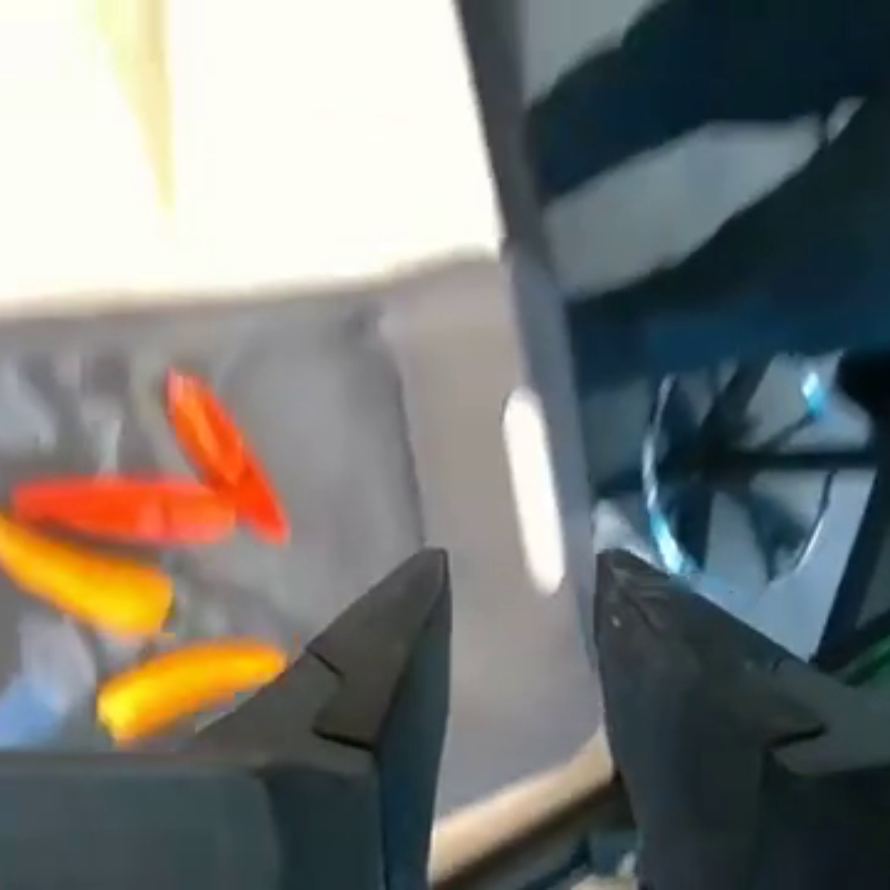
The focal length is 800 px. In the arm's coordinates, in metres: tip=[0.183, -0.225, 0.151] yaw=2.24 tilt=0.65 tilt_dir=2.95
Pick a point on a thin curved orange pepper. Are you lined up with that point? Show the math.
Thin curved orange pepper: at (191, 678)
Going straight down, the gripper lands at: (230, 540)
Gap right in the image: about -0.013 m
Gap up in the image: about -0.041 m
Image right, in the arm's axes = (cos(yaw), sin(yaw)) = (cos(2.24), sin(2.24)) = (-0.620, 0.784)
Image up, in the arm's axes = (-sin(yaw), cos(yaw)) = (-0.784, -0.620)
Move = gap right * image right + gap up * image up = -0.013 * (-0.620, 0.784) + (-0.041) * (-0.784, -0.620) = (0.040, 0.015) m
Target = tip + move = (0.183, -0.225) + (0.040, 0.015) = (0.223, -0.210) m
Length of the move = sqrt(0.040^2 + 0.015^2) = 0.043 m
Lined up (within 0.02 m)? 0.043 >= 0.02, so no
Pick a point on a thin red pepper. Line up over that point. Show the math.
Thin red pepper: at (201, 421)
Going straight down, the gripper lands at: (230, 540)
Gap right in the image: about -0.009 m
Gap up in the image: about 0.037 m
Image right, in the arm's axes = (cos(yaw), sin(yaw)) = (cos(2.24), sin(2.24)) = (-0.620, 0.784)
Image up, in the arm's axes = (-sin(yaw), cos(yaw)) = (-0.784, -0.620)
Move = gap right * image right + gap up * image up = -0.009 * (-0.620, 0.784) + 0.037 * (-0.784, -0.620) = (-0.023, -0.030) m
Target = tip + move = (0.183, -0.225) + (-0.023, -0.030) = (0.160, -0.255) m
Length of the move = sqrt((-0.023)^2 + (-0.030)^2) = 0.038 m
Lined up to begin with (within 0.02 m)? 0.038 >= 0.02, so no
